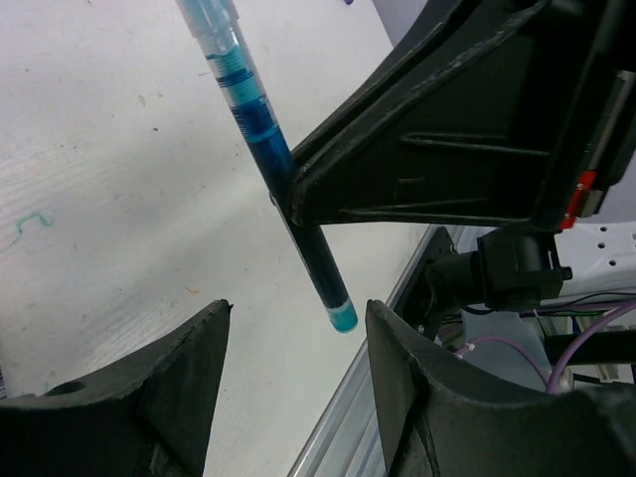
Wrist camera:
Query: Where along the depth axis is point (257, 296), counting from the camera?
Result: 0.291 m
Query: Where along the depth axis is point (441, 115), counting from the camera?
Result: 0.107 m
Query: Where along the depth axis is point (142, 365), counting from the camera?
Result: 0.086 m
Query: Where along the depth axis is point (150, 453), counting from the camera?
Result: 0.076 m
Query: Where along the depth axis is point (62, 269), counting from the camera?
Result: 0.198 m
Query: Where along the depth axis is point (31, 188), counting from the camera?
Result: 0.196 m
